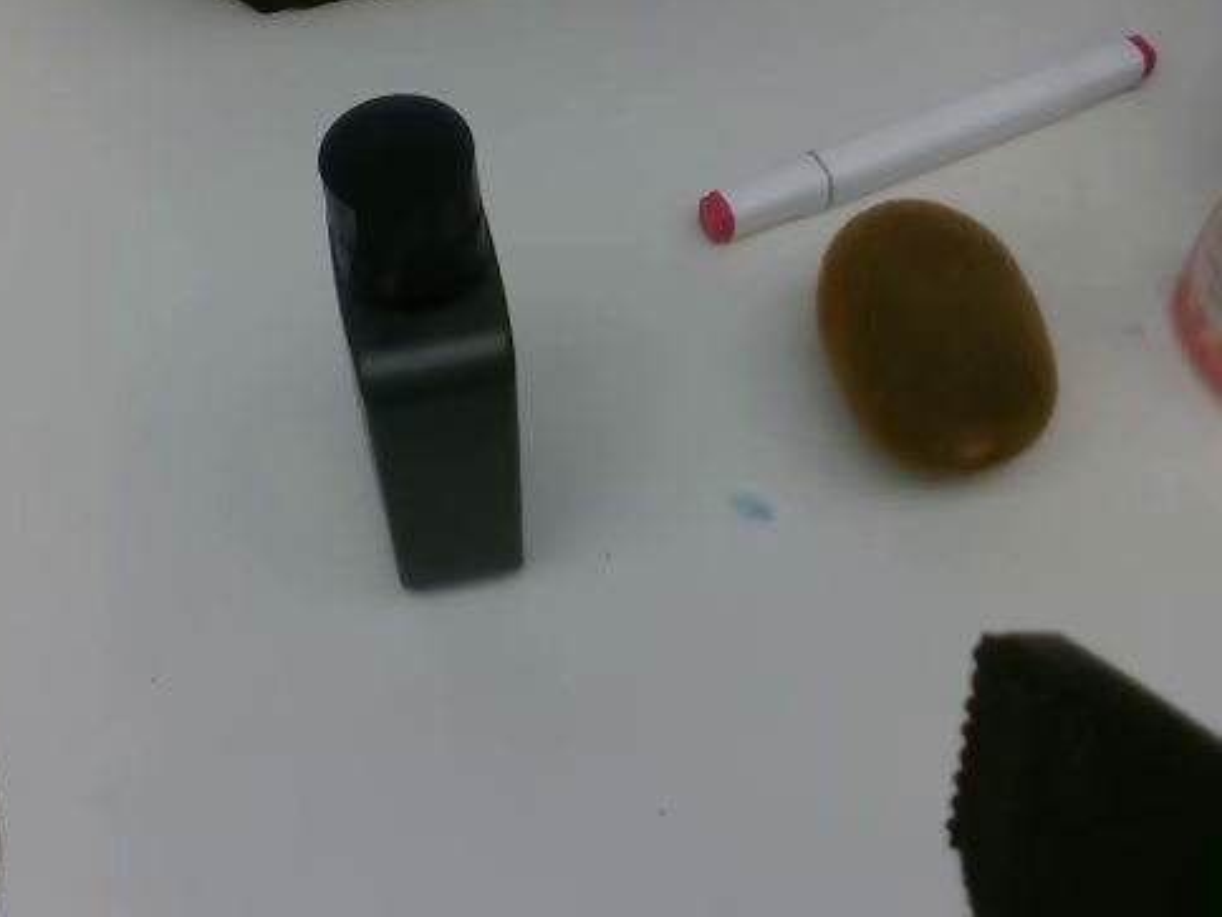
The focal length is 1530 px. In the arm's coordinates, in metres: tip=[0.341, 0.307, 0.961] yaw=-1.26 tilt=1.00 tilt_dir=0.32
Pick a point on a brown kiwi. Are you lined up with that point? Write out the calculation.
Brown kiwi: pixel (937, 339)
Where the gripper would land, going straight down: below the picture
Offset right in the picture ~ 0.124 m
Offset up in the picture ~ 0.171 m
Picture right, in the arm's axes = (cos(yaw), sin(yaw)) = (cos(-1.26), sin(-1.26)) = (0.306, -0.952)
Picture up, in the arm's axes = (-sin(yaw), cos(yaw)) = (0.952, 0.306)
Move = offset right * picture right + offset up * picture up = 0.124 * (0.306, -0.952) + 0.171 * (0.952, 0.306) = (0.201, -0.066) m
Target = tip + move = (0.341, 0.307) + (0.201, -0.066) = (0.542, 0.241) m
Length of the move = sqrt(0.201**2 + (-0.066)**2) = 0.212 m
Lined up (within 0.02 m)? 0.212 >= 0.02, so no
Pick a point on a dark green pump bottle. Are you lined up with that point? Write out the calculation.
Dark green pump bottle: pixel (420, 349)
Where the gripper would land, going straight down: below the picture
Offset right in the picture ~ -0.008 m
Offset up in the picture ~ 0.130 m
Picture right, in the arm's axes = (cos(yaw), sin(yaw)) = (cos(-1.26), sin(-1.26)) = (0.306, -0.952)
Picture up, in the arm's axes = (-sin(yaw), cos(yaw)) = (0.952, 0.306)
Move = offset right * picture right + offset up * picture up = -0.008 * (0.306, -0.952) + 0.130 * (0.952, 0.306) = (0.121, 0.047) m
Target = tip + move = (0.341, 0.307) + (0.121, 0.047) = (0.462, 0.354) m
Length of the move = sqrt(0.121**2 + 0.047**2) = 0.130 m
Lined up (within 0.02 m)? 0.130 >= 0.02, so no
